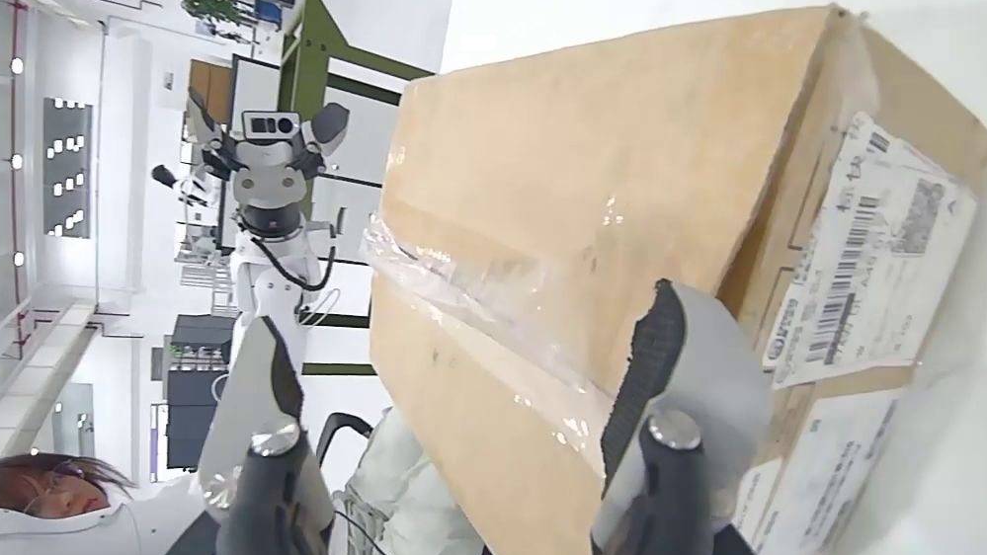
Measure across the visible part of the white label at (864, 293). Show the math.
Real size: about 7.8 cm
Opposite edges: (833, 376), (918, 153)
Apparent size = sqrt((918 - 833)^2 + (376 - 153)^2) = 239 px
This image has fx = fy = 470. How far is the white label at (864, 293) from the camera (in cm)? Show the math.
Distance = focal length * real size / apparent size = 470 * 7.8 / 239 = 15.3 cm
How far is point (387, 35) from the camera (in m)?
2.675
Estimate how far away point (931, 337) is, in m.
0.202
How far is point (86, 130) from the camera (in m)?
5.125
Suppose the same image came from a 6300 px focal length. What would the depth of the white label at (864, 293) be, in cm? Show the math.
Distance = focal length * real size / apparent size = 6300 * 7.8 / 239 = 205.6 cm
